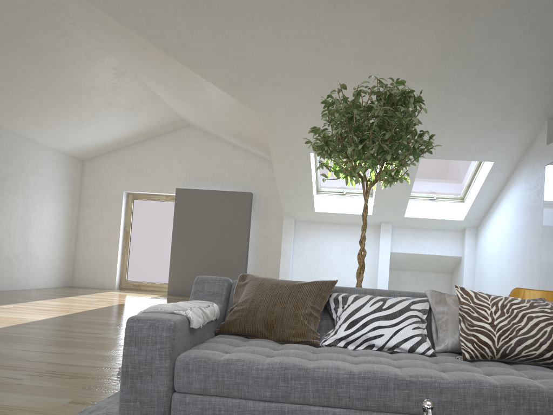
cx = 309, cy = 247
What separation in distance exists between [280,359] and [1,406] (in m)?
1.50

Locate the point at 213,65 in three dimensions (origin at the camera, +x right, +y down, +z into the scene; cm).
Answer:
(-116, -217, 574)

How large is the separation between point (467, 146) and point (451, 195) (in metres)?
2.05

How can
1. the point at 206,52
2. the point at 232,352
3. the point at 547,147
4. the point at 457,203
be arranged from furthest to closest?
the point at 457,203 > the point at 547,147 > the point at 206,52 > the point at 232,352

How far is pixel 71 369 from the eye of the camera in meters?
3.15

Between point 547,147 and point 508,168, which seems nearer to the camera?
point 547,147

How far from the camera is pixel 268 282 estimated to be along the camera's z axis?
2511 mm

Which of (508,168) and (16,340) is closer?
(16,340)

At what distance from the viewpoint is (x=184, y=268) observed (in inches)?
392

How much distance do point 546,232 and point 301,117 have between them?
344cm

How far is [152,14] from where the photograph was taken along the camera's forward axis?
514cm

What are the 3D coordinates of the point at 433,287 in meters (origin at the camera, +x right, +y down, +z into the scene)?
(2.55, 0.82, 9.85)

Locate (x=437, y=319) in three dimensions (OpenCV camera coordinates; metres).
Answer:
(0.64, 0.36, 2.42)

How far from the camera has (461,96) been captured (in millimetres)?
5827

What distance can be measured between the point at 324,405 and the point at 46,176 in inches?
369

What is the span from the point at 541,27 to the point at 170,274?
7851mm

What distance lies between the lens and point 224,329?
240cm

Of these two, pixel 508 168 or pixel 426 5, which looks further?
pixel 508 168

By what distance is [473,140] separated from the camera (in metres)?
6.57

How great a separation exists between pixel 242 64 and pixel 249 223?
4664 millimetres

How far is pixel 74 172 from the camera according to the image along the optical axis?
405 inches

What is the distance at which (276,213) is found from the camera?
10185 millimetres

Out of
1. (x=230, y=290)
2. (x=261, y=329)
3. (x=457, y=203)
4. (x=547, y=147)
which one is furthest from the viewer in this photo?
(x=457, y=203)
